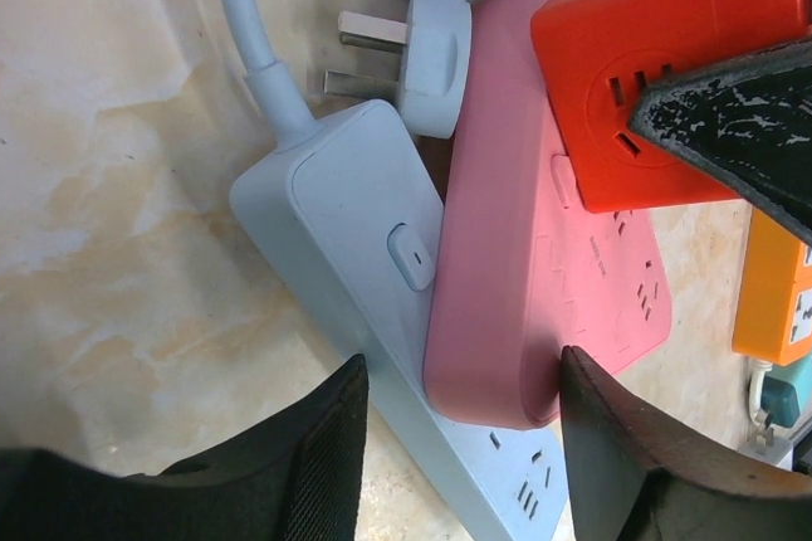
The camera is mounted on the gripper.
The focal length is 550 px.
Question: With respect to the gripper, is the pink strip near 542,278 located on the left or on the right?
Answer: Right.

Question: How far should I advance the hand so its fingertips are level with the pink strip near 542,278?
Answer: 0.9 centimetres.

